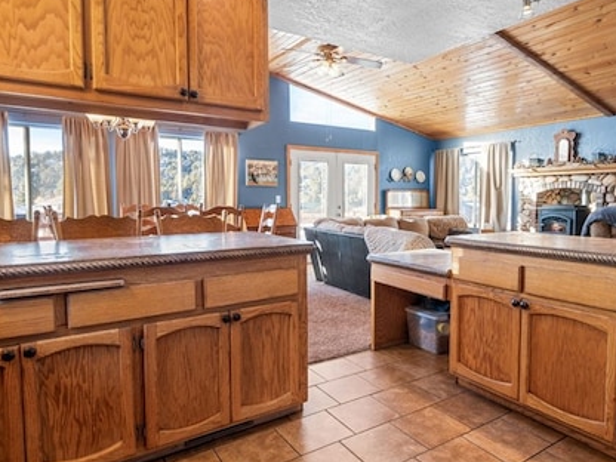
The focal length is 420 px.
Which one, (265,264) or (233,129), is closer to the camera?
(265,264)

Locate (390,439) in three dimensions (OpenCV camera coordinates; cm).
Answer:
(41, 101, 203)

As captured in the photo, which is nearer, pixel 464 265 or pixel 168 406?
pixel 168 406

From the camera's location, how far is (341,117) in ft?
28.8

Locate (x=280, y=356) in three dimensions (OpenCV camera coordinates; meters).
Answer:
(-0.12, 0.63, 2.18)

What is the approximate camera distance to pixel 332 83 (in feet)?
26.0

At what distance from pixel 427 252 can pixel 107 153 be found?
18.6 feet

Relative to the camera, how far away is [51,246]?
2224 mm

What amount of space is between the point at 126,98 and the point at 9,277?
923mm

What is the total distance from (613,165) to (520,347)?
5.49 meters

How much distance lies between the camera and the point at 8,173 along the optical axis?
6.53 m

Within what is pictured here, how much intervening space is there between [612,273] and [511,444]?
94 centimetres

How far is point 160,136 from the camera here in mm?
7517

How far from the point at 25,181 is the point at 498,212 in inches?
317

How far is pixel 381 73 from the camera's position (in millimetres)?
6983

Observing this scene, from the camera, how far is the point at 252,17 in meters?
2.28

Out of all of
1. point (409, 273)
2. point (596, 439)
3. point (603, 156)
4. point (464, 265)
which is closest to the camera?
point (596, 439)

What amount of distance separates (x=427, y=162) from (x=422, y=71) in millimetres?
3391

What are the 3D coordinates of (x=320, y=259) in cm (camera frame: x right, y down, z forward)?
(20, 37, 549)

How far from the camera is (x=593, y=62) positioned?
4.89m

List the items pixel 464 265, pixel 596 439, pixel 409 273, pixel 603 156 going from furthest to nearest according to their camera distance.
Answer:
pixel 603 156
pixel 409 273
pixel 464 265
pixel 596 439

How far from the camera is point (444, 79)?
21.4ft

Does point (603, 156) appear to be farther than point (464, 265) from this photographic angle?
Yes
